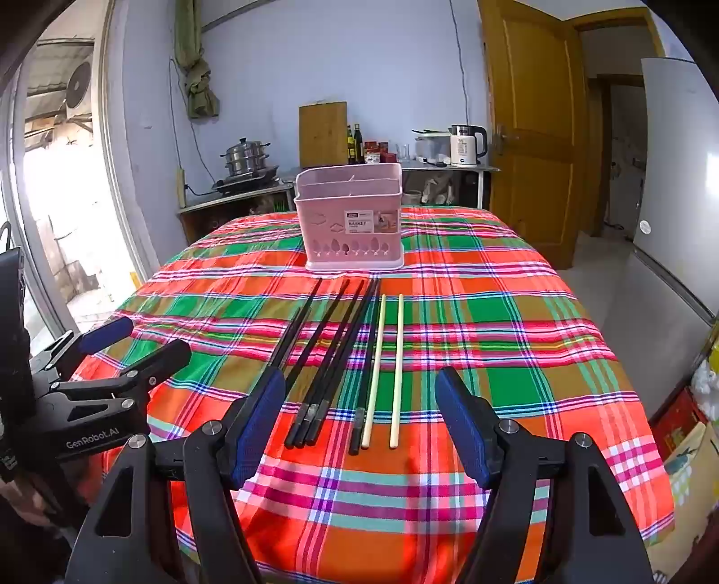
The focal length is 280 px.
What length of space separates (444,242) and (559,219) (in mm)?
1722

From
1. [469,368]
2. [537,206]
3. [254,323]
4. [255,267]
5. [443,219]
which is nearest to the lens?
[469,368]

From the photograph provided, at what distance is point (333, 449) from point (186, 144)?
187.6 cm

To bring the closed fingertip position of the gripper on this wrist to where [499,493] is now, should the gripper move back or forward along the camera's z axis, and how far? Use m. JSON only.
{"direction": "back", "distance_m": 0.080}

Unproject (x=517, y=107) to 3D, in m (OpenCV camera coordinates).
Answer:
(0.930, -1.134, 1.109)

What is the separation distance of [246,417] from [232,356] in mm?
209

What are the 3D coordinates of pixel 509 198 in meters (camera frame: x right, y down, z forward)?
(0.936, -0.637, 1.437)

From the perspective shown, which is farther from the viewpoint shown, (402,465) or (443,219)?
(443,219)

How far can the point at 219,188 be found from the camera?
1.32m

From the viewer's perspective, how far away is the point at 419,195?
1.67 m

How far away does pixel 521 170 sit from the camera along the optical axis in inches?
52.31

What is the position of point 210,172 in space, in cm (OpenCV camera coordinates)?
(-105.6, -92.7, 162.3)

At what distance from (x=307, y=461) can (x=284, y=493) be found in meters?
0.03

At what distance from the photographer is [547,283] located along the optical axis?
12.08 inches

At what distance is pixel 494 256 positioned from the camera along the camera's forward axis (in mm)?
388

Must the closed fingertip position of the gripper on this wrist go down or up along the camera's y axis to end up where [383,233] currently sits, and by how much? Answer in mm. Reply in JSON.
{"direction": "up", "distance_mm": 129}

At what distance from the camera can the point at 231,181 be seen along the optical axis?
131.5 centimetres

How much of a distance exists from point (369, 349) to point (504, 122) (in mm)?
1643

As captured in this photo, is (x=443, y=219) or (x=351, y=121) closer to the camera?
(x=443, y=219)

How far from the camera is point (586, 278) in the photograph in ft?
5.22

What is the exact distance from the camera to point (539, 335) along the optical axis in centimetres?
24.5

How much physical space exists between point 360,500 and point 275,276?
0.33 m

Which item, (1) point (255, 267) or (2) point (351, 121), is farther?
(2) point (351, 121)

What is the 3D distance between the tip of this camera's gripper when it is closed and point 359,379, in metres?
0.11

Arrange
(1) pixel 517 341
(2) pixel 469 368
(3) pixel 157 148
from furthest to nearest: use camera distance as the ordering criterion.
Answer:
(3) pixel 157 148 → (1) pixel 517 341 → (2) pixel 469 368

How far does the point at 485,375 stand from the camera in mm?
212

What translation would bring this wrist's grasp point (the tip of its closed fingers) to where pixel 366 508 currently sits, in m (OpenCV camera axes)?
(0.004, 0.091, 0.006)
